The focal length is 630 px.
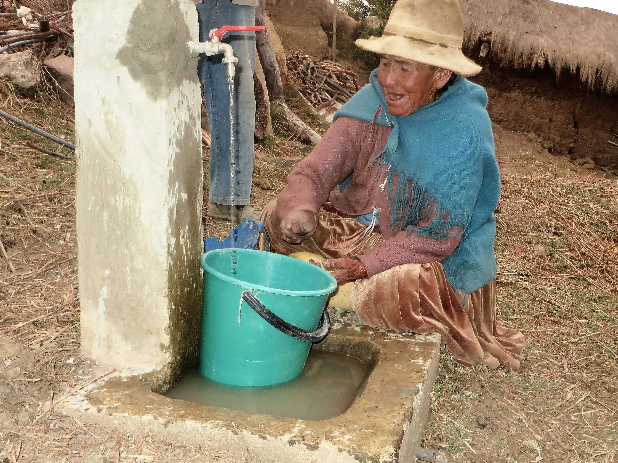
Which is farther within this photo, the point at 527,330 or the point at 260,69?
the point at 260,69

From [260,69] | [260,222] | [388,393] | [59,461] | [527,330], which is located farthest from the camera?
[260,69]

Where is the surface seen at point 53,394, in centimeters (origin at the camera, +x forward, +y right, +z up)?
(190, -77, -50)

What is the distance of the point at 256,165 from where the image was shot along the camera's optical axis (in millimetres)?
5329

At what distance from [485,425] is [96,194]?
66.9 inches

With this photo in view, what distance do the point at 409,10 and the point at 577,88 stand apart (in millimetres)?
7900

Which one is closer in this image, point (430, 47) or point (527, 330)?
point (430, 47)

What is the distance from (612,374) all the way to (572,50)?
6.54 metres

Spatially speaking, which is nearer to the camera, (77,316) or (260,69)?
(77,316)

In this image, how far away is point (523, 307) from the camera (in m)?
3.61

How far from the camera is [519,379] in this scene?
2843 millimetres

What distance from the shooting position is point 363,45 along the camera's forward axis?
2.47 meters

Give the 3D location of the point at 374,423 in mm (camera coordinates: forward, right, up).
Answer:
(1867, 192, -566)

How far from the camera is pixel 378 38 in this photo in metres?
2.49

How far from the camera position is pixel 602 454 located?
2.42 meters

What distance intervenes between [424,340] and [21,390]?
1448 millimetres

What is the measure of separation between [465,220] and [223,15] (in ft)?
5.78

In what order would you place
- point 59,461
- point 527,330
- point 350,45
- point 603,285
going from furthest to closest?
1. point 350,45
2. point 603,285
3. point 527,330
4. point 59,461

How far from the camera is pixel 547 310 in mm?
3618

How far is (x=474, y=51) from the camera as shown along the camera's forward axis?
8756 mm

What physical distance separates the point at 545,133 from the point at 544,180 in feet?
14.1

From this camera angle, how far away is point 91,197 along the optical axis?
6.28ft

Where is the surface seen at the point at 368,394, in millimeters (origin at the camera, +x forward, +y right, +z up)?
(2053, 193, -528)
